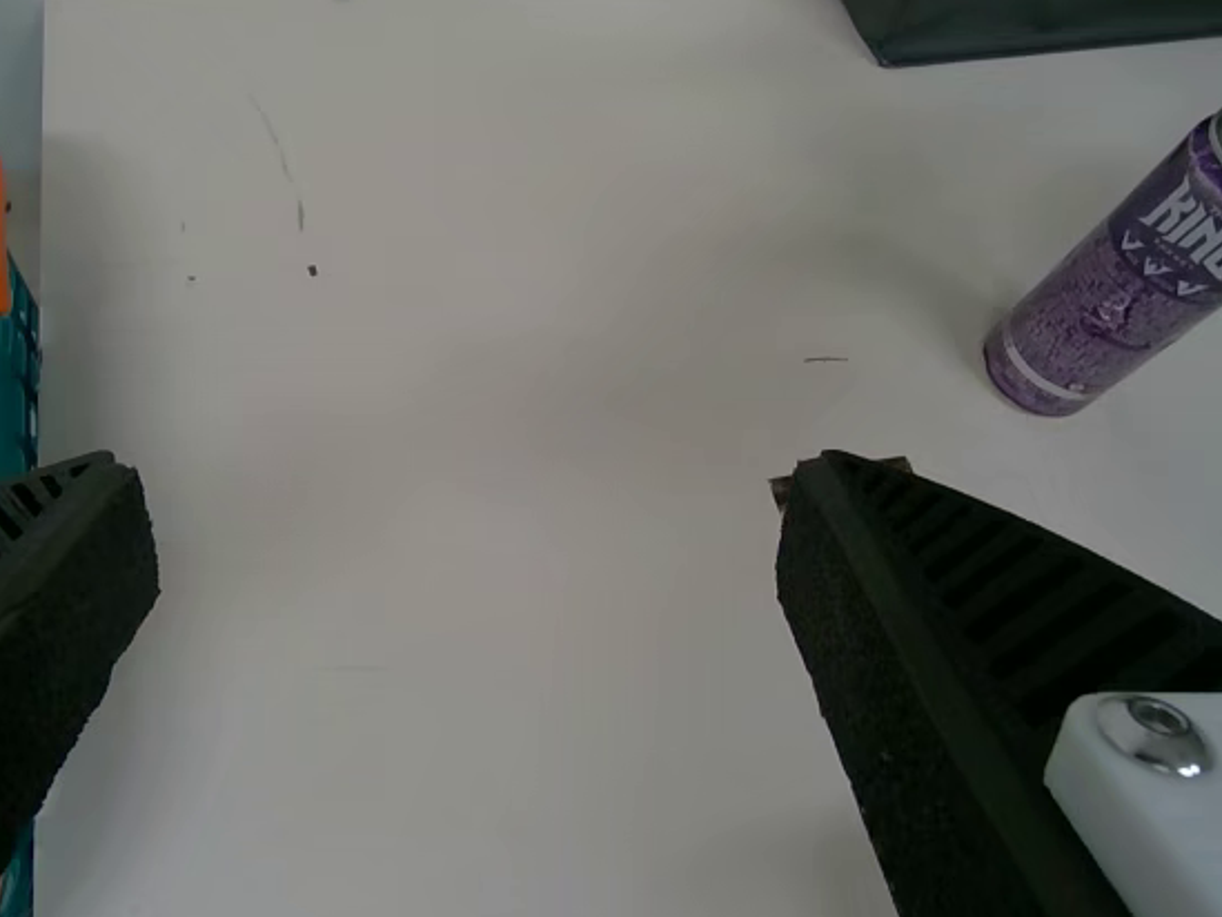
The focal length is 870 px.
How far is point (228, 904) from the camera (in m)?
0.302
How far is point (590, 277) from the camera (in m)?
0.438
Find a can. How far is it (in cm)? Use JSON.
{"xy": [1125, 294], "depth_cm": 34.6}
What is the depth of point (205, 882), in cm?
30.4
